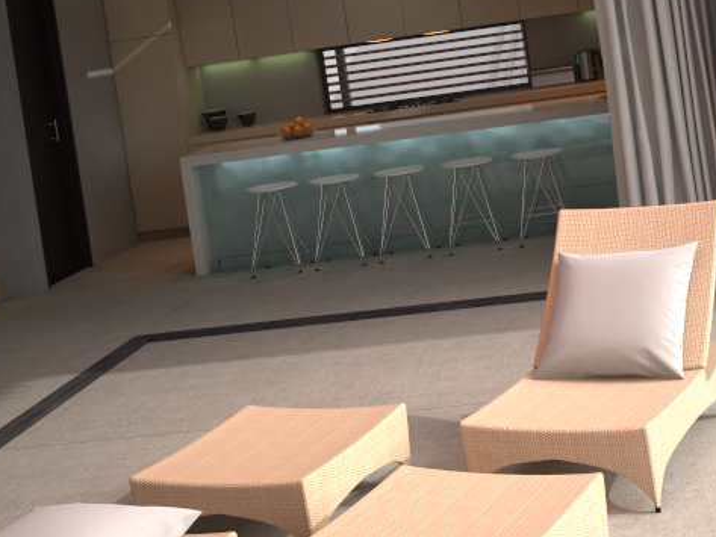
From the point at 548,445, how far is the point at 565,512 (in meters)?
0.77

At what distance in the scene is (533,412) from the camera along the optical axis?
4.86 meters

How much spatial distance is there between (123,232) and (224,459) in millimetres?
7570

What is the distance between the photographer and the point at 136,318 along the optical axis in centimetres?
905

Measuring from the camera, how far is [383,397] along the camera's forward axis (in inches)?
251

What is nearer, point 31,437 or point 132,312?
point 31,437

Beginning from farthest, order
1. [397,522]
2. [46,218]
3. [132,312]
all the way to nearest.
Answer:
[46,218] > [132,312] > [397,522]

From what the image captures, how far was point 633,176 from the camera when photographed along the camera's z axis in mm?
7694

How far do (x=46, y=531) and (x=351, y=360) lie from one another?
3.29 m

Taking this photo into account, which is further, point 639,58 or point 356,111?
point 356,111

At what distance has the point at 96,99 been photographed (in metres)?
11.9

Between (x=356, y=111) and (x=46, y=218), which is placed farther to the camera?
(x=356, y=111)

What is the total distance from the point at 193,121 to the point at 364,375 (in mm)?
6170

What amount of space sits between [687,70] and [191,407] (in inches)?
130

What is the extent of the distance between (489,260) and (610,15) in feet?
7.11

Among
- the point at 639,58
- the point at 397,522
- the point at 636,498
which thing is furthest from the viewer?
the point at 639,58

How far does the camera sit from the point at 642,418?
14.9ft

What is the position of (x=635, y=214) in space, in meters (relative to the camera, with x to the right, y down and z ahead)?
(1.13, -0.22, 5.44)

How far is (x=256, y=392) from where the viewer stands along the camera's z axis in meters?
6.82

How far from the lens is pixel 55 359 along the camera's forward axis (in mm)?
8224

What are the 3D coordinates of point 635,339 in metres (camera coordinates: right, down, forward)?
(1.03, 0.26, 5.02)

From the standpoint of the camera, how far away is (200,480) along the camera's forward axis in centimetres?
472

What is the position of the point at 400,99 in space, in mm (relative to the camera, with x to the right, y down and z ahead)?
(394, -1582, 12542)
